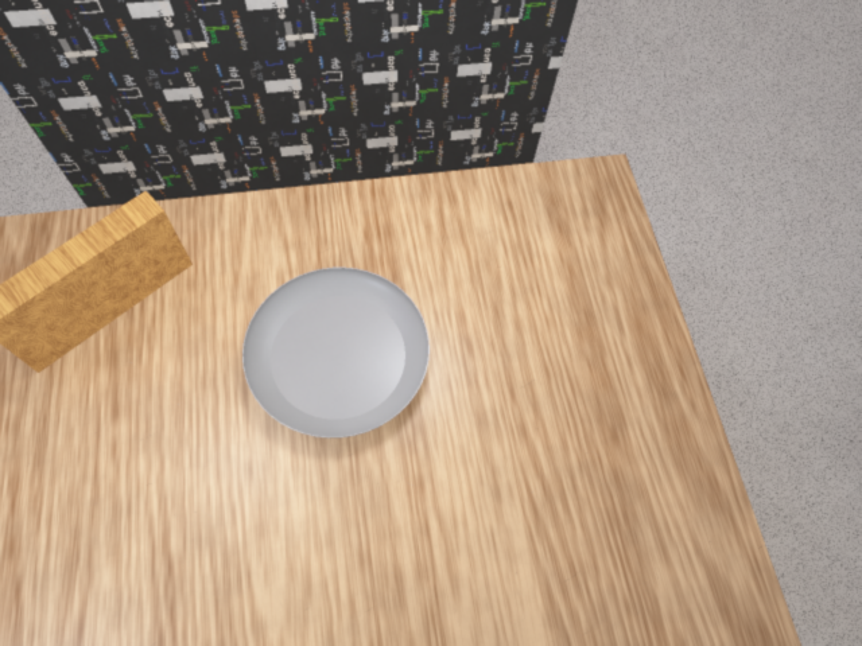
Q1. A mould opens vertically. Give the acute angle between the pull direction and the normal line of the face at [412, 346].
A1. 28 degrees

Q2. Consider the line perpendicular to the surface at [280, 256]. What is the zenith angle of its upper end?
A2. 0 degrees

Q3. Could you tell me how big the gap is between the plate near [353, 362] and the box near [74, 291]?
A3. 13 cm

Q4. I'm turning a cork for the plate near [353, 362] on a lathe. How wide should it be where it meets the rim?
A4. 23 cm

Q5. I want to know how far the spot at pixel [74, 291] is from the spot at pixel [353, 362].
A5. 34 cm

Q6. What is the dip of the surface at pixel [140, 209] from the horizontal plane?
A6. 0 degrees

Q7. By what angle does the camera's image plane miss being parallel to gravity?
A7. 64 degrees

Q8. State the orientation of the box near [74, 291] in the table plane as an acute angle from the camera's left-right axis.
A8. 44 degrees

